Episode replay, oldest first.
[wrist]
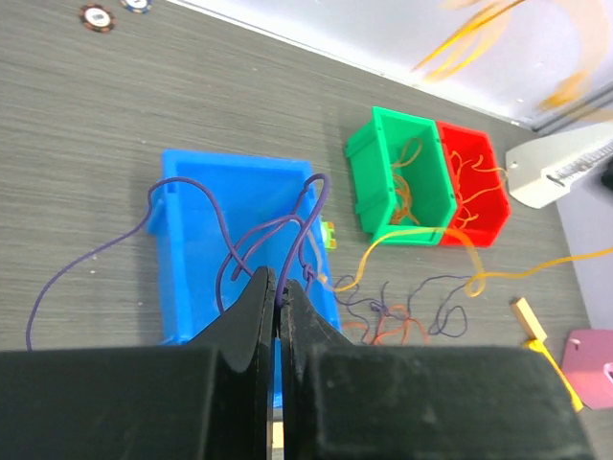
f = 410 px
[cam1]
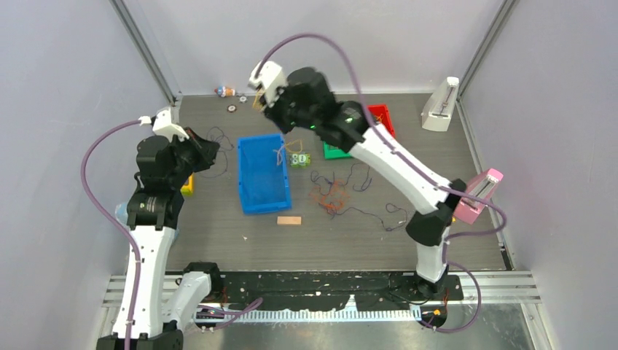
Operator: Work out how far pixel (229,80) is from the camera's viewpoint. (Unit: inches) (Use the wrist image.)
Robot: Approximately 22.1 inches
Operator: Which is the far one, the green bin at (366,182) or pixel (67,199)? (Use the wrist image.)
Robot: The green bin at (366,182)
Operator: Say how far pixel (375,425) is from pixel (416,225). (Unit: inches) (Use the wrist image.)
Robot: Approximately 24.5 inches
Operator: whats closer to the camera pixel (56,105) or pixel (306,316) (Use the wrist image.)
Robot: Pixel (306,316)
